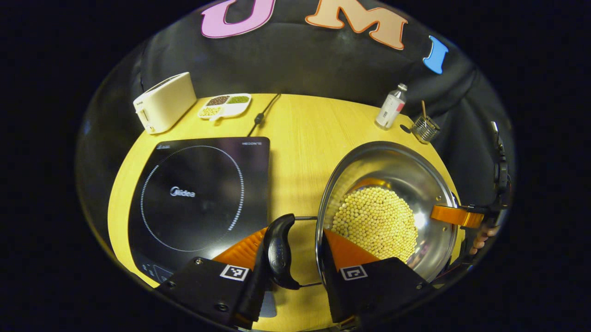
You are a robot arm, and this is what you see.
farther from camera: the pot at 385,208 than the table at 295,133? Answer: No.
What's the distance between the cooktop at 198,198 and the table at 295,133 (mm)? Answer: Approx. 255 millimetres.
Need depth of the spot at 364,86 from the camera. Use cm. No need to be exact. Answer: Approx. 41 centimetres.
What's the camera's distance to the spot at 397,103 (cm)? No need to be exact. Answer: Approx. 30 centimetres.
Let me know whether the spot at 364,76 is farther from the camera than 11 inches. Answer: Yes.
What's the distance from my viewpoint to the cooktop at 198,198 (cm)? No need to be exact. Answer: Approx. 17 centimetres.
